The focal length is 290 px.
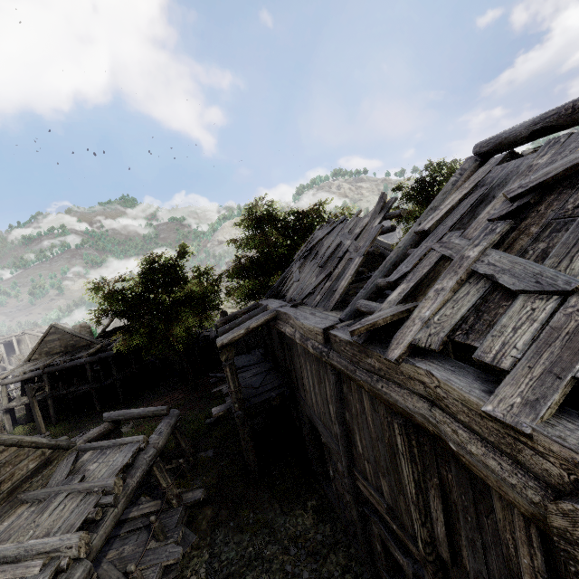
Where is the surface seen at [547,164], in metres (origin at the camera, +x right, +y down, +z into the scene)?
(3.92, -1.90, 4.40)

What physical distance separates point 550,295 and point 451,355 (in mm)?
4363

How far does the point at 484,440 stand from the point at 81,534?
7.69 meters

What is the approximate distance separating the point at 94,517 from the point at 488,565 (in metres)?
7.99

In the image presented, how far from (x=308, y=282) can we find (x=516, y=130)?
24.6ft

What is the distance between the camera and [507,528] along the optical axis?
103 inches

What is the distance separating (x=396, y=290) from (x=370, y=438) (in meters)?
2.61

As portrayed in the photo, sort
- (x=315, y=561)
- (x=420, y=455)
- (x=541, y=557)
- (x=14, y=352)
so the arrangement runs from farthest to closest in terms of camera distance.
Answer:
(x=14, y=352)
(x=315, y=561)
(x=420, y=455)
(x=541, y=557)

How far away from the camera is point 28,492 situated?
739 centimetres

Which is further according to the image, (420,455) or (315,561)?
(315,561)

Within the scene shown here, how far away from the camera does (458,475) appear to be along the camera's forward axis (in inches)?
121

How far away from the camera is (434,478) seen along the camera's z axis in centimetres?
347

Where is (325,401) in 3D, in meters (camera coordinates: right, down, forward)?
(0.89, 2.80, 7.25)

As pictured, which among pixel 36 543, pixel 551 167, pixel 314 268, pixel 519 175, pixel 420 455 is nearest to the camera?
pixel 420 455

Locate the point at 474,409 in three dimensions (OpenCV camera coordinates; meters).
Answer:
(1.69, 1.10, 2.65)

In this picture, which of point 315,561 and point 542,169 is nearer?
point 542,169

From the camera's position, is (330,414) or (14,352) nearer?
(330,414)

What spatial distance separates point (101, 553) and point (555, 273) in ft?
43.0

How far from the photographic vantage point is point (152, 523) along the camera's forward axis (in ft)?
28.1

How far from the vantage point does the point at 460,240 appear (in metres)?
4.55

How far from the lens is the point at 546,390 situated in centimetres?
223

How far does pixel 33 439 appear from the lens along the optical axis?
821cm

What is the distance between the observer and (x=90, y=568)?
227 inches
